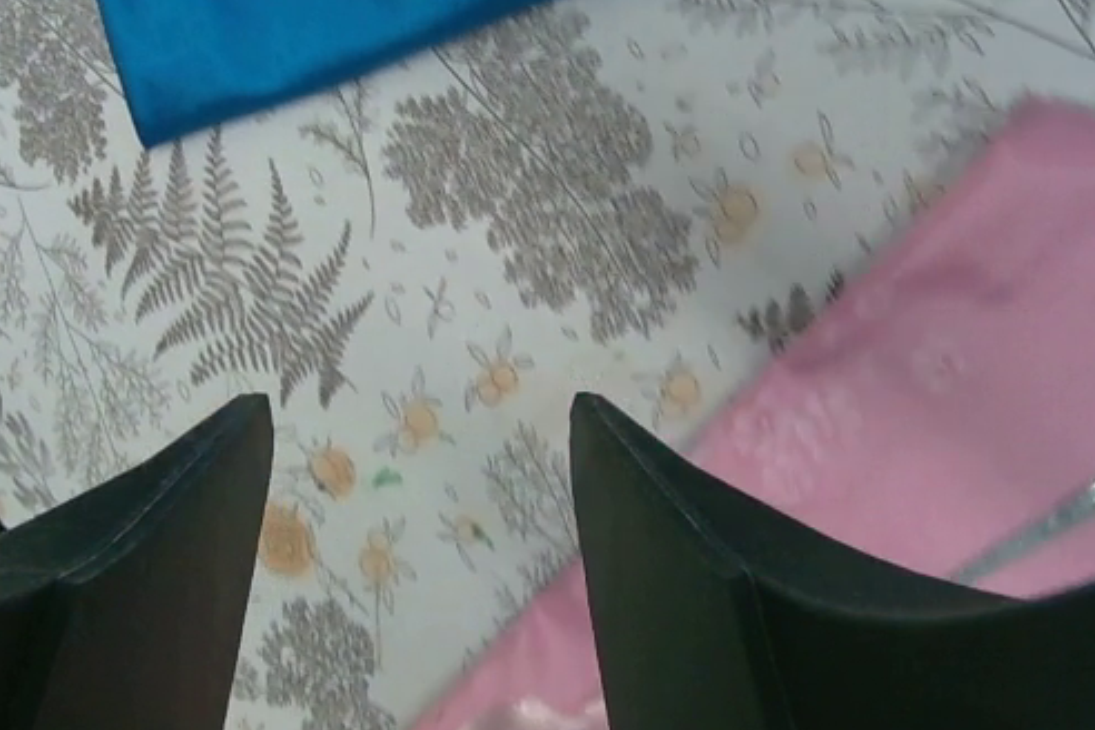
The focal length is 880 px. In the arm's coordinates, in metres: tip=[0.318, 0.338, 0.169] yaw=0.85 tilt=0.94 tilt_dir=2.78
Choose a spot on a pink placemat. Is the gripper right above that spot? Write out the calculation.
Pink placemat: at (960, 337)
Going straight down, the gripper lands at: (624, 353)
Offset right in the picture ≈ 0.095 m
Offset up in the picture ≈ 0.009 m
Picture right, in the arm's axes = (cos(yaw), sin(yaw)) = (cos(0.85), sin(0.85)) = (0.660, 0.751)
Picture up, in the arm's axes = (-sin(yaw), cos(yaw)) = (-0.751, 0.660)
Move = offset right · picture right + offset up · picture up = 0.095 · (0.660, 0.751) + 0.009 · (-0.751, 0.660) = (0.056, 0.077) m
Goal = tip + move = (0.318, 0.338) + (0.056, 0.077) = (0.374, 0.415) m
Length of the move = √(0.056² + 0.077²) = 0.095 m
Lined up (within 0.02 m)? 0.095 ≥ 0.02, so no
